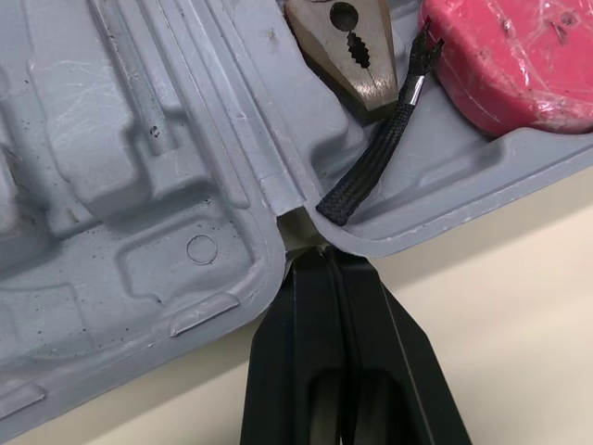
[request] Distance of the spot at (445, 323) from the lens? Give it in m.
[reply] 0.105 m
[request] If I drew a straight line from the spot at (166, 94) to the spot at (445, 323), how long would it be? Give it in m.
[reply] 0.099 m
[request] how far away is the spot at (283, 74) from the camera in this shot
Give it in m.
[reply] 0.089 m
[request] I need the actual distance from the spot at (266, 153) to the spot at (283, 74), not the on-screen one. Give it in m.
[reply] 0.022 m
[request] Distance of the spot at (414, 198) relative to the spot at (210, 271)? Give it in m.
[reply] 0.057 m
